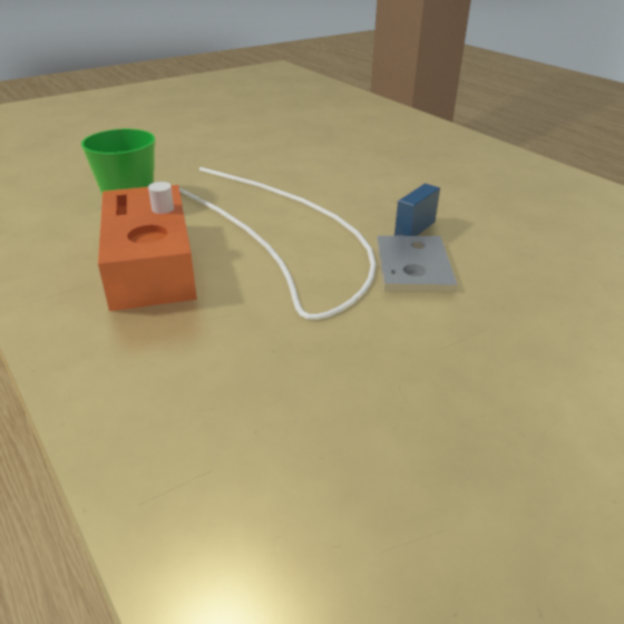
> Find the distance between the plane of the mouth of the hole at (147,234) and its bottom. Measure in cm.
0.8 centimeters
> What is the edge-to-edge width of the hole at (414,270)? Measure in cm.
2.4 centimeters
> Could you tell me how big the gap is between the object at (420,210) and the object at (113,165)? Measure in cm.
29.3 centimeters
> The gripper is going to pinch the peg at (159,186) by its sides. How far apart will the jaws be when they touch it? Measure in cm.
2.2 centimeters
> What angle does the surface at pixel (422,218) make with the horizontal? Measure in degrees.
90 deg
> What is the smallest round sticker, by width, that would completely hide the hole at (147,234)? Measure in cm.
3.8 centimeters
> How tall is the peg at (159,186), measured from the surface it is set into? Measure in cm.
2.5 centimeters
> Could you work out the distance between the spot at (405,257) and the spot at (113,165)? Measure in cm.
34.6 centimeters
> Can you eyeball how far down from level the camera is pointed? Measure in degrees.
36 deg
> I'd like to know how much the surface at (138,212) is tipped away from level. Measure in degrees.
0 deg
